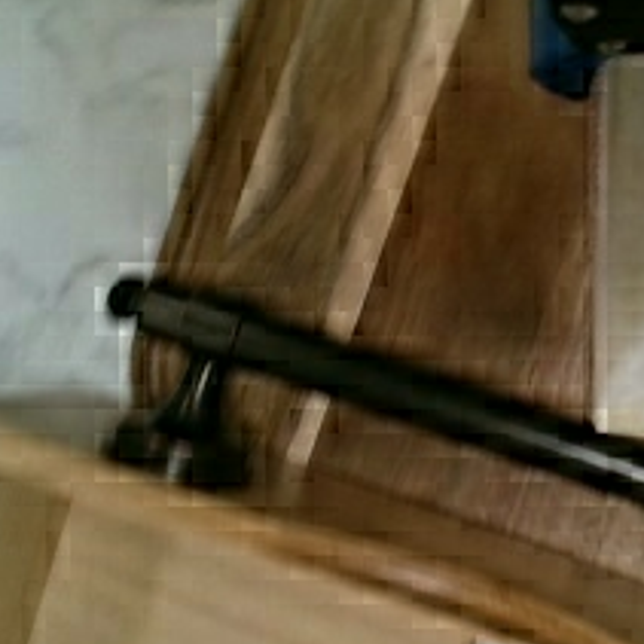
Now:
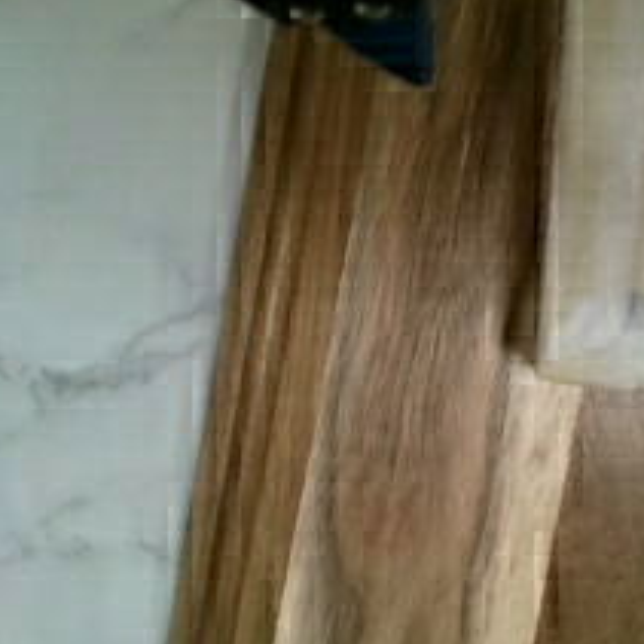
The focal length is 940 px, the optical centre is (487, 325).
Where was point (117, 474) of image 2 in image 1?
[181, 60]
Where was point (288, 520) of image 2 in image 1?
[274, 84]
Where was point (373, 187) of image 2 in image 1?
out of view
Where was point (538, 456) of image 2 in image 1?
[426, 66]
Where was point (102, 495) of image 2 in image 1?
[170, 72]
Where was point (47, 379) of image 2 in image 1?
out of view
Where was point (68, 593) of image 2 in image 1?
[140, 129]
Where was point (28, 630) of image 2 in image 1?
[113, 148]
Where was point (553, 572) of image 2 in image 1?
[425, 139]
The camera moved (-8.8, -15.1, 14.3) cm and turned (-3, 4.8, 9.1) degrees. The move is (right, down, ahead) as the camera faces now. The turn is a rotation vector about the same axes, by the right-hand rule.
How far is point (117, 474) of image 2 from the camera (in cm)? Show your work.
Match in image 1: (181, 60)
Lens distortion: small
Without the rotation = (181, 60) rotated by (3, -4.8, -9.1) degrees = (41, 57)
Shift in y = 57 - 474 = -417 px
Pixels from centre = 57 - 325 = -268 px
Depth = (focal length · move down - pixels from centre · move ahead) / shift = (940 · (-15.1) - (-268) · 14.3) / (-417) = (-14194 - (-3832.4)) / (-417) = -10361.6 / (-417) = 24.8 cm
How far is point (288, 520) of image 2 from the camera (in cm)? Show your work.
Match in image 1: (274, 84)
Lens distortion: small
Without the rotation = (274, 84) rotated by (3, -4.8, -9.1) degrees = (145, 69)
Shift in y = 69 - 520 = -451 px
Pixels from centre = 69 - 325 = -256 px
Depth = (focal length · move down - pixels from centre · move ahead) / shift = (940 · (-15.1) - (-256) · 14.3) / (-451) = (-14194 - (-3660.8)) / (-451) = -10533.2 / (-451) = 23.4 cm
